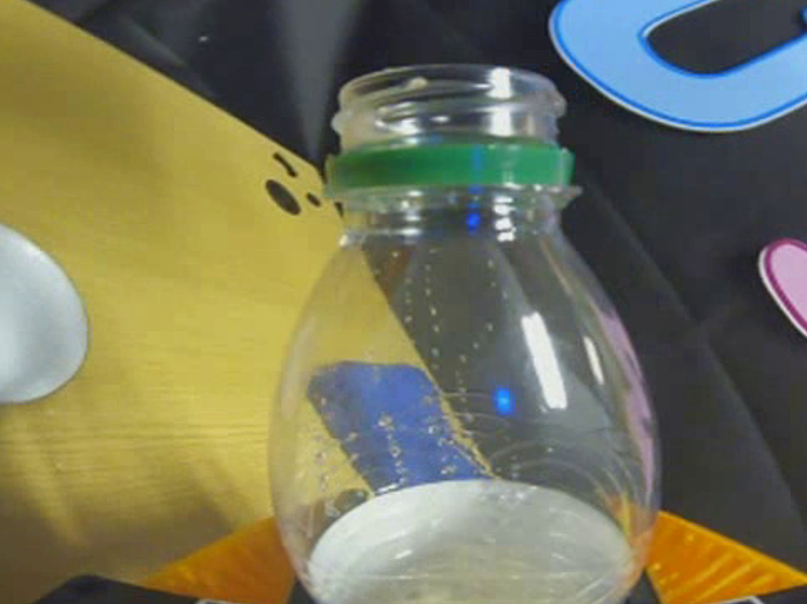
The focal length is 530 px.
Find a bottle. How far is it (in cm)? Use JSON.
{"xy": [464, 419], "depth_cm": 6.9}
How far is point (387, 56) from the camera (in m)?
0.500
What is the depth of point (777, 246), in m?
0.394
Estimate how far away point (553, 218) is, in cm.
7.8
